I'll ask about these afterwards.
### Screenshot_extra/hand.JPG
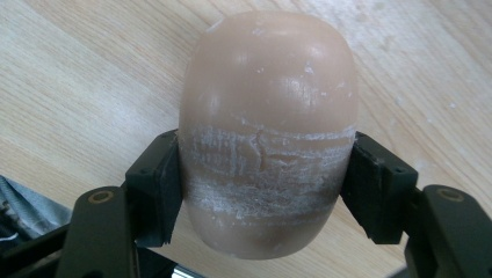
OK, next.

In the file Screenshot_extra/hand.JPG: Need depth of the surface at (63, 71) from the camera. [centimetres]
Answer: 10.3 cm.
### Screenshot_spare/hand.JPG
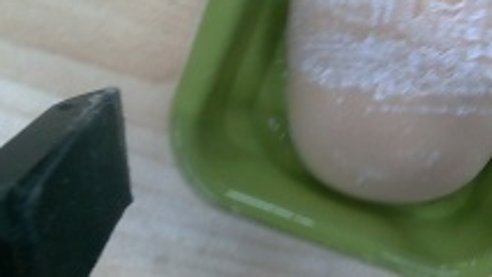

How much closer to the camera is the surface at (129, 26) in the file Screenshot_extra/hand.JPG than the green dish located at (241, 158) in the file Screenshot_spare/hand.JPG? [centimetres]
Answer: 3.2 cm.
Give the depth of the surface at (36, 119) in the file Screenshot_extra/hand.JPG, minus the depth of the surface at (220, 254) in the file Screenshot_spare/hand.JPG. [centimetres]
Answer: -5.6 cm.
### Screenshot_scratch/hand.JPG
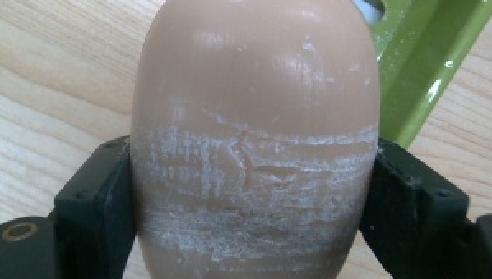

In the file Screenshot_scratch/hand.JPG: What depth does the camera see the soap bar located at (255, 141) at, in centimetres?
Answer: 6.9 cm.
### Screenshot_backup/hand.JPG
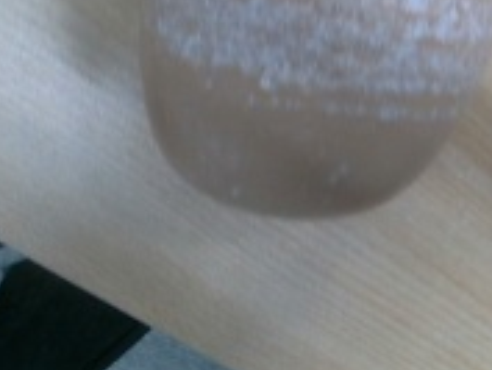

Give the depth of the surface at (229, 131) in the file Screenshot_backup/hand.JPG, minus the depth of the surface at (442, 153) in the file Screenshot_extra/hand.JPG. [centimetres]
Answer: -2.4 cm.
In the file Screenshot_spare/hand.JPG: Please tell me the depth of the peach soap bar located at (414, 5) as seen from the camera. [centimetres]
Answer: 10.1 cm.
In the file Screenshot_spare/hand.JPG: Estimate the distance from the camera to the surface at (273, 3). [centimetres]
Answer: 12.4 cm.
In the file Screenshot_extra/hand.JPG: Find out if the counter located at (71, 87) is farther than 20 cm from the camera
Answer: No.
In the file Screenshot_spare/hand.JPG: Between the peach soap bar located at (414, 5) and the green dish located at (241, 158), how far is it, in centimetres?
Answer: 5.6 cm.
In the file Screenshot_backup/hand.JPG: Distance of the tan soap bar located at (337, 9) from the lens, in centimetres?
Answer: 8.4 cm.
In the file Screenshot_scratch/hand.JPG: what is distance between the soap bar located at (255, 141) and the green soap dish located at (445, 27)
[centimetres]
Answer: 10.7 cm.
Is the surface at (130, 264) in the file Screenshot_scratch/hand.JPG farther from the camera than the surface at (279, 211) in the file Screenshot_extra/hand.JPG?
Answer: Yes.
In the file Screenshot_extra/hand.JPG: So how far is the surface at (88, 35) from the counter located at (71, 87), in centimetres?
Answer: 2.4 cm.
